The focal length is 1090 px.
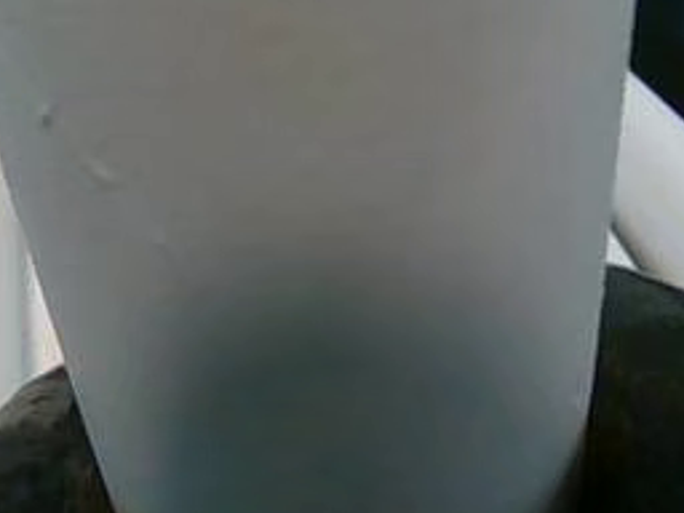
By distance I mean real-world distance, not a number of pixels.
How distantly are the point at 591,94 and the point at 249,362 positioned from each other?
0.077 ft

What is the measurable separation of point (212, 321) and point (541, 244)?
0.019 metres

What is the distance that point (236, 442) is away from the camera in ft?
0.201

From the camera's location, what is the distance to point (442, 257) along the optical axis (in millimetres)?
58

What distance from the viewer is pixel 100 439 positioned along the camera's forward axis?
68 millimetres

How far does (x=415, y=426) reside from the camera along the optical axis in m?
0.062

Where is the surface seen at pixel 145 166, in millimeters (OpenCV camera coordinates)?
(-10, -5, 54)

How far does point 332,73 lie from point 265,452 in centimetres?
2.2

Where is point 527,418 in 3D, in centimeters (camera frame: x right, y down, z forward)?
(1.1, 1.0, 6.6)

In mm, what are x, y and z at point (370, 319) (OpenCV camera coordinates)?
(1, 3, 58)

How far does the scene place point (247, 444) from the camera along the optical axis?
0.201 feet

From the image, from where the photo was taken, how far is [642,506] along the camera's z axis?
0.069 metres

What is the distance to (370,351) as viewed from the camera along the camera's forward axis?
5.9 cm

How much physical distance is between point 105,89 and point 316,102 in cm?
1.1

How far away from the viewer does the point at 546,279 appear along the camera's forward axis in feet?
0.204

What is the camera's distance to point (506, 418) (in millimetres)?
65

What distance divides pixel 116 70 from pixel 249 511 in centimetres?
2.7
